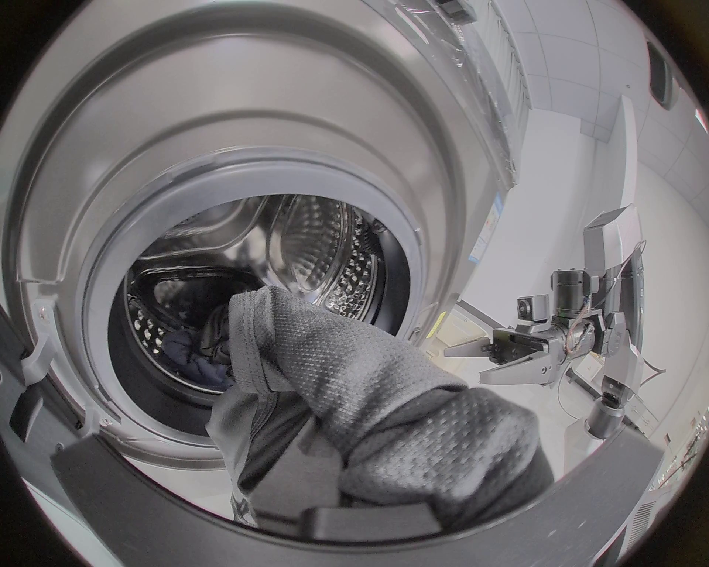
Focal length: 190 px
1. Note to self: check how much farther pixel (x=175, y=301) is from the camera than pixel (x=445, y=185). Round it.
6 inches.
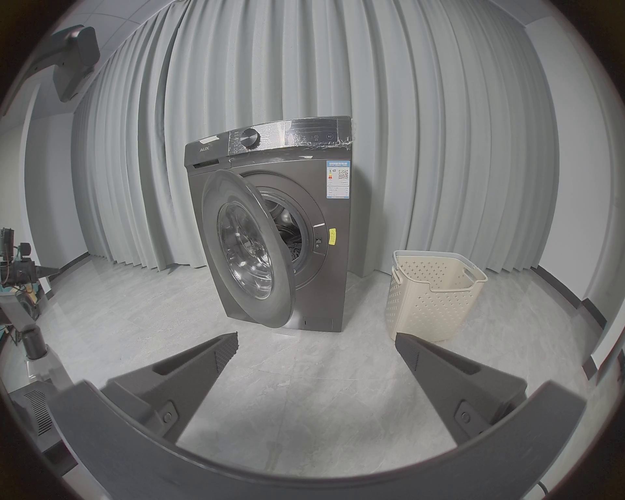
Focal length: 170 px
2. Note to self: check how much farther pixel (x=365, y=331) is from the camera than pixel (x=419, y=293). Round it.
9 inches.
